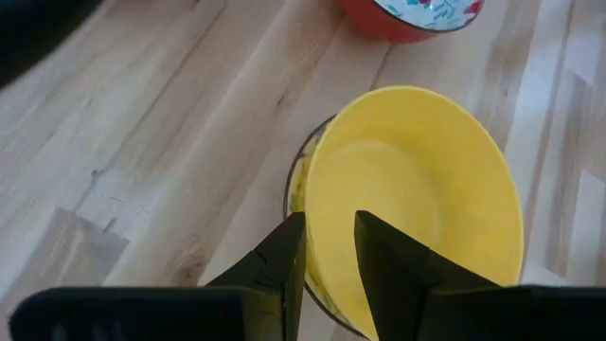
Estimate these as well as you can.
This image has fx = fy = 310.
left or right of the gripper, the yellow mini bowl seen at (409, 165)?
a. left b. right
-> b. right
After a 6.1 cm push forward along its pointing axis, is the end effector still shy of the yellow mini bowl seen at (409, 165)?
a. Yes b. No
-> a. Yes
